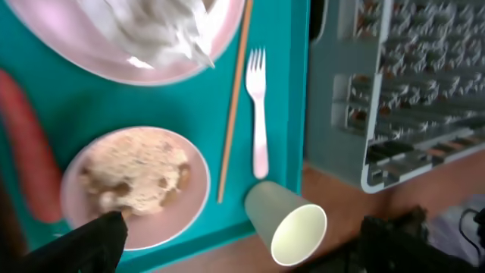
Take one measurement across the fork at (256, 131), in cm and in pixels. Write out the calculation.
Actual size ≈ 15.6 cm
Opposite edges: (255, 49), (258, 178)
Size in pixels = sqrt((258 - 255)^2 + (178 - 49)^2) = 129 px
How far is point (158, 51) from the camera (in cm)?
16.0
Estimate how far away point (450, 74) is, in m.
0.399
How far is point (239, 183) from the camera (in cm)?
31.6
